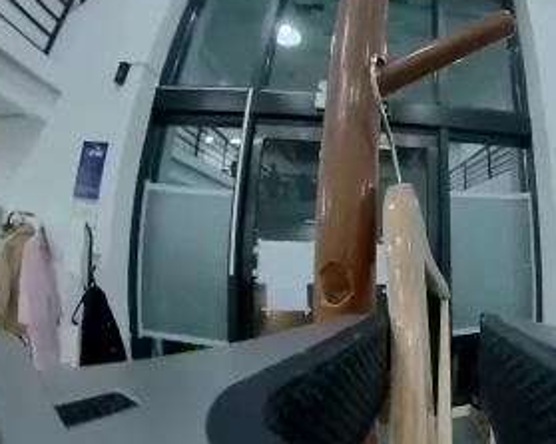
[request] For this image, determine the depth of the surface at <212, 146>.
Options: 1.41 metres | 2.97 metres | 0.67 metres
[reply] 2.97 metres
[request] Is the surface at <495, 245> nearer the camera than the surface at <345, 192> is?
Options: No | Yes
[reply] No
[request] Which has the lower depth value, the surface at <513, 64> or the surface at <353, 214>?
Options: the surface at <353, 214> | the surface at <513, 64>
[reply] the surface at <353, 214>
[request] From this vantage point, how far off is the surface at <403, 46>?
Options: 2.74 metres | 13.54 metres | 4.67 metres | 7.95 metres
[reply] 2.74 metres
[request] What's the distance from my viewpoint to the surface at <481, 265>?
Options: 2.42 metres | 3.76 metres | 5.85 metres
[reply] 2.42 metres
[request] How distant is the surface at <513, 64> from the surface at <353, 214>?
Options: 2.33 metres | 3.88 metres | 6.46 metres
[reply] 3.88 metres
